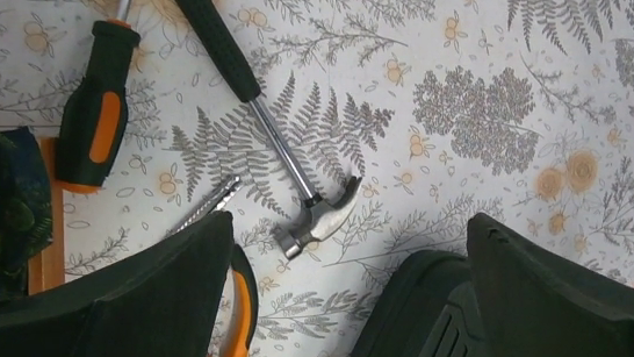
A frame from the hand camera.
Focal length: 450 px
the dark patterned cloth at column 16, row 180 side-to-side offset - Left: 15 centimeters.
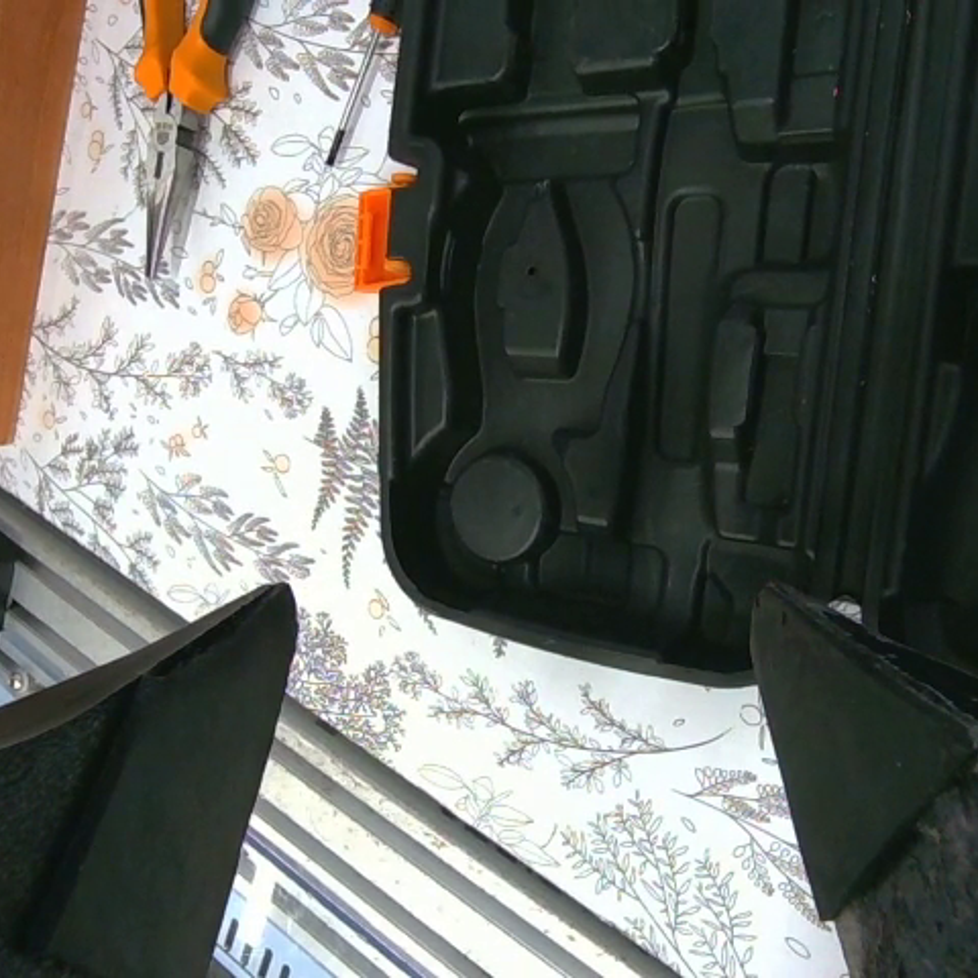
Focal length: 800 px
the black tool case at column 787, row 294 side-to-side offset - Right: 7 centimeters.
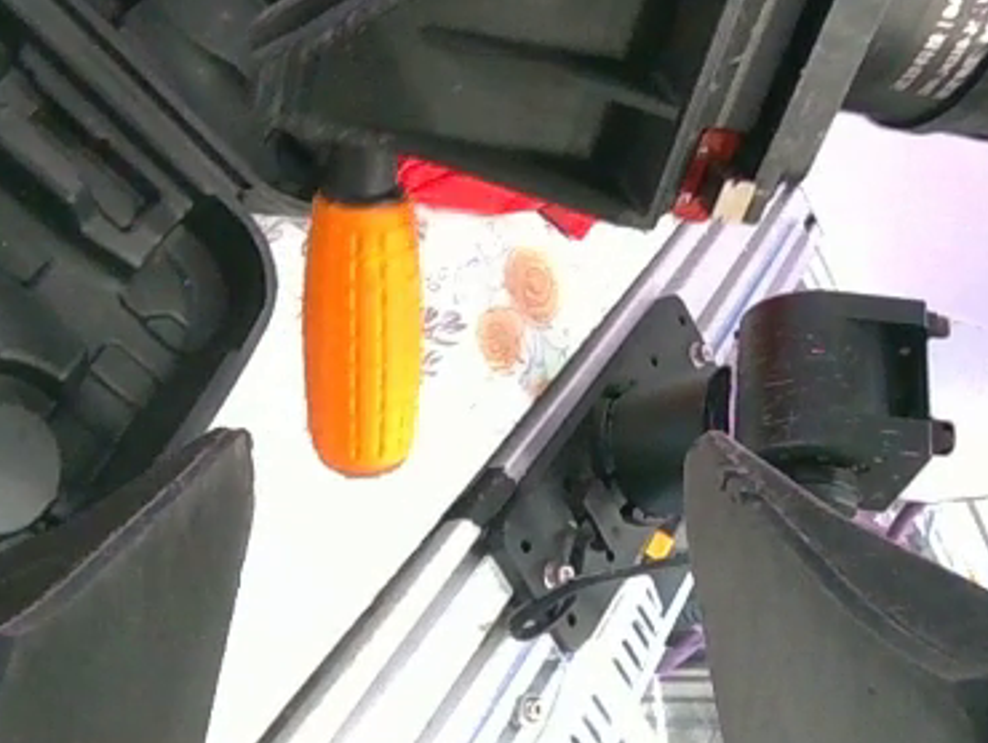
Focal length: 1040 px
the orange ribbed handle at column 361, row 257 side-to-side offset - Left: 2 centimeters.
